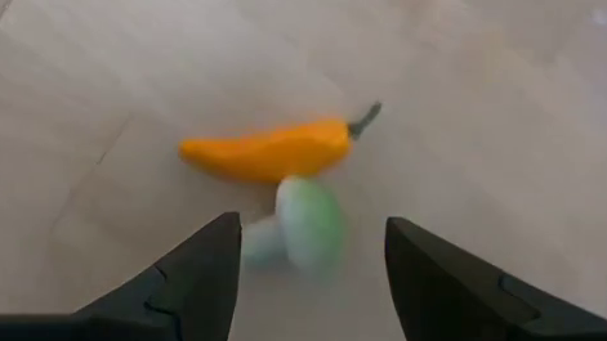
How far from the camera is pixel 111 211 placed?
131mm

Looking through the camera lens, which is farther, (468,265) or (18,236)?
(18,236)

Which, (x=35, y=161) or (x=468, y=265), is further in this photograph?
(x=35, y=161)

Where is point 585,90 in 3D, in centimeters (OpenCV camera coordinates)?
(9.8, -2.8, 15.0)

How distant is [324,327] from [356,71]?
0.089 meters

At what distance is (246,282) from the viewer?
14.2 cm

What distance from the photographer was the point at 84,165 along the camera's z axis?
0.416ft

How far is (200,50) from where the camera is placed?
127 mm

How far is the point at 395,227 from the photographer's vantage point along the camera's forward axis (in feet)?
0.332

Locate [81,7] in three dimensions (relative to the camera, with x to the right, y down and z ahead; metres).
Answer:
(-0.066, -0.049, 0.119)

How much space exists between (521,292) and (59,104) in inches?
5.04

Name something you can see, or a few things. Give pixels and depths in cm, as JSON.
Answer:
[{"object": "orange pepper", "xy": [269, 147], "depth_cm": 12.5}]

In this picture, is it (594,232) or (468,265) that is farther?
(594,232)

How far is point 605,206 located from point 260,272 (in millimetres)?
128

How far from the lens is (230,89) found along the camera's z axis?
0.130m

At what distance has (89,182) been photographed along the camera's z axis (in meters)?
0.128

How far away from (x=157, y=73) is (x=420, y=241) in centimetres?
9.0

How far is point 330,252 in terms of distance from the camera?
136 mm
